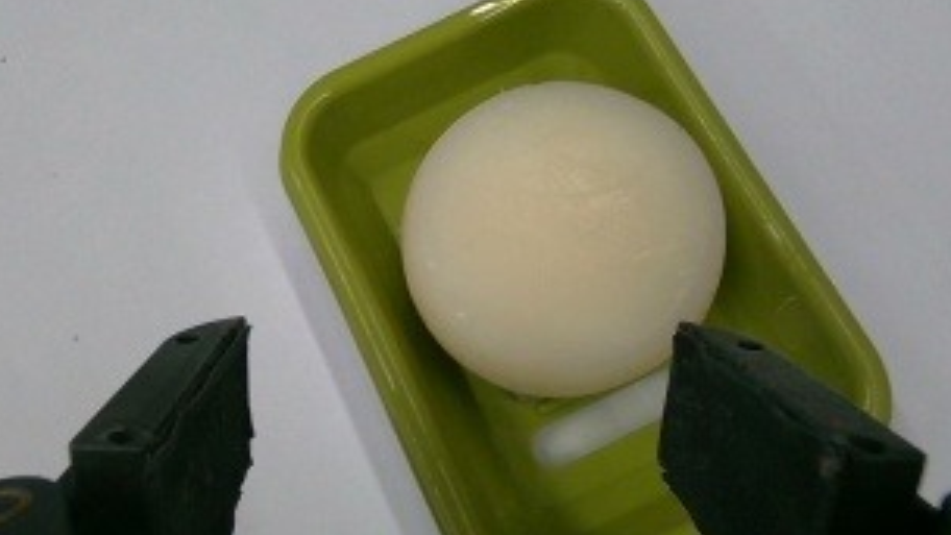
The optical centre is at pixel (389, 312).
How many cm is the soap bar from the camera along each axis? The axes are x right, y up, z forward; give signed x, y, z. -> 3.4, 1.5, 13.2
